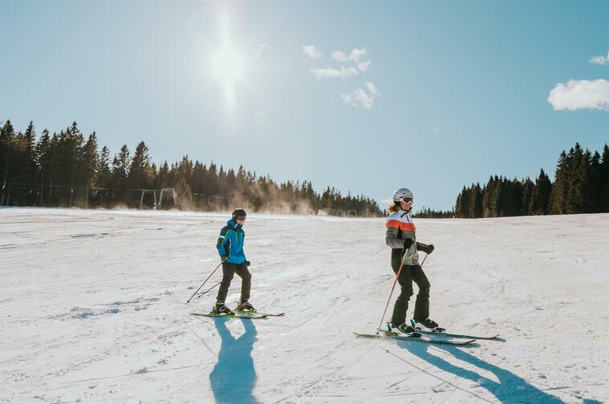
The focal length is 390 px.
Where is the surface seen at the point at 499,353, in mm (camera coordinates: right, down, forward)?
(2548, 1982, 4895)

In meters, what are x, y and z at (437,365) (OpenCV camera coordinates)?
(1.62, 1.99, 4.62)

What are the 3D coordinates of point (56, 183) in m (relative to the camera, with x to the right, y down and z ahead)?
(-40.95, -3.07, 68.39)

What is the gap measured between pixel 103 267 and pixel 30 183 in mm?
66542

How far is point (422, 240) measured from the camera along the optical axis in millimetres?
19203

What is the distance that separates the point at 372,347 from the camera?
5351mm

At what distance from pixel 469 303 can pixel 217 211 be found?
6673cm

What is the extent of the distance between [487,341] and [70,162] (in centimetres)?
7794

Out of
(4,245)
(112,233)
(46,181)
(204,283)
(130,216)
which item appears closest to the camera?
(204,283)

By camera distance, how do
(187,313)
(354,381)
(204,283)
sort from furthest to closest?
(204,283) > (187,313) > (354,381)

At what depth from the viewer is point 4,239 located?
1665cm

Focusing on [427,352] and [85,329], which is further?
[85,329]

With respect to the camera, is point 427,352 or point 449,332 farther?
point 449,332

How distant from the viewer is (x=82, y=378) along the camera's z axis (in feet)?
15.0

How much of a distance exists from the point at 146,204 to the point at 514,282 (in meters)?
73.4

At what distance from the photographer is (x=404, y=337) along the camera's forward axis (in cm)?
572

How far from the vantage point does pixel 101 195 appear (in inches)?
3031

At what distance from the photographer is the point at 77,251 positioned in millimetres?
14695

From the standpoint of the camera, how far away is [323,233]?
22.4 meters

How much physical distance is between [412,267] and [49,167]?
3014 inches

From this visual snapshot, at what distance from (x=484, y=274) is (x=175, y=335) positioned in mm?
8483

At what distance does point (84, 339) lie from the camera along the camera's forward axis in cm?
599
